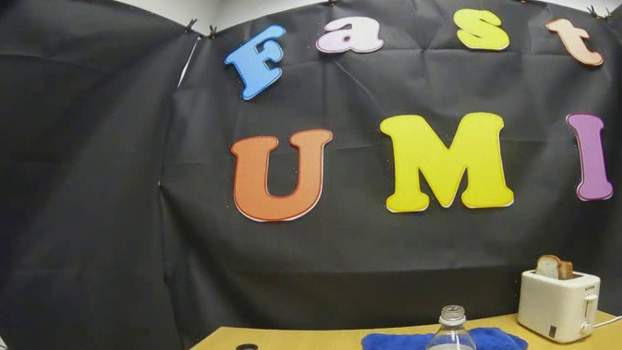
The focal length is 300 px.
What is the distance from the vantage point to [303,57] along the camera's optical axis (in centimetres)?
86.4

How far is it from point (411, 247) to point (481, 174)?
0.271 m

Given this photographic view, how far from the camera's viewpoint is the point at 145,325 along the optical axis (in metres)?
0.609

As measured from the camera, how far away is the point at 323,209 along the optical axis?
27.70 inches

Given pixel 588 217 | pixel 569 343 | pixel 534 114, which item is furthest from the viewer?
pixel 534 114

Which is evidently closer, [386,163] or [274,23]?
[386,163]

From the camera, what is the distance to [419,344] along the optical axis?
1.487 feet

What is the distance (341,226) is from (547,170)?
1.899 feet

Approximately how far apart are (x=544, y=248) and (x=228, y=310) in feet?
2.915

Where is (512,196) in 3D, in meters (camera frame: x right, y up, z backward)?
(0.493, -0.035, -0.599)

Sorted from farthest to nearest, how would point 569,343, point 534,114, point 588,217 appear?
point 534,114
point 588,217
point 569,343

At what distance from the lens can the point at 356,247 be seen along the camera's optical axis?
0.657m

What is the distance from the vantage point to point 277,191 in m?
0.749

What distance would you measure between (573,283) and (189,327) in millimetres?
993

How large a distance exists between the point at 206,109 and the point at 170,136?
0.482 feet

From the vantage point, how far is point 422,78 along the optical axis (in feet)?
2.399

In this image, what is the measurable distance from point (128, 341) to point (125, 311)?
0.093 m

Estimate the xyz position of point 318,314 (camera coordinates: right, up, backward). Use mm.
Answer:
(11, -391, -652)

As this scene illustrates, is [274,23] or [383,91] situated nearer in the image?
[383,91]

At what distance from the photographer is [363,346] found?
1.626ft

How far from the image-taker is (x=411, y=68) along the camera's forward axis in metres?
0.748

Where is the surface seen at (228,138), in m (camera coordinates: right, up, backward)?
(-0.242, 0.127, -0.838)

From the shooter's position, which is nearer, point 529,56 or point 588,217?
point 588,217
